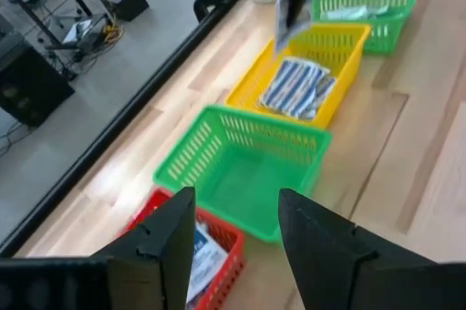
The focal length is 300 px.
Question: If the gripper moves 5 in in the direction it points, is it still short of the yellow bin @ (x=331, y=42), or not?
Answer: Yep

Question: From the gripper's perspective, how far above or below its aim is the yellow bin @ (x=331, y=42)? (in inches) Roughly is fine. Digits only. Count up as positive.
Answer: 2

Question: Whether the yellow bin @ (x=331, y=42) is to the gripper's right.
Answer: Yep

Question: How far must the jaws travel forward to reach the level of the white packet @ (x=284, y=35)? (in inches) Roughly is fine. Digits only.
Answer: 7

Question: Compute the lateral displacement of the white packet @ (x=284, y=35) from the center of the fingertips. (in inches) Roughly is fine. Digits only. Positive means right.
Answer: 2

